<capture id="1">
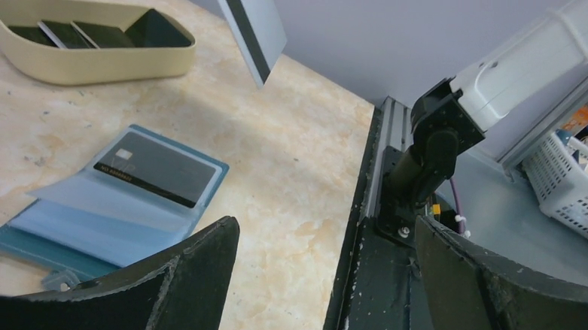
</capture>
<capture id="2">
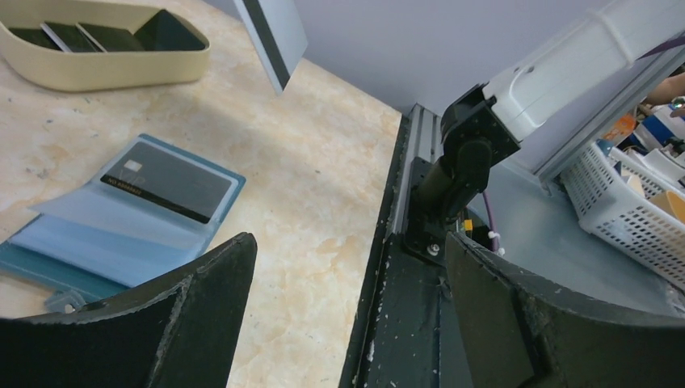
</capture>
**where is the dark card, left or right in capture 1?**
left

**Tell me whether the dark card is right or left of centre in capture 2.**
left

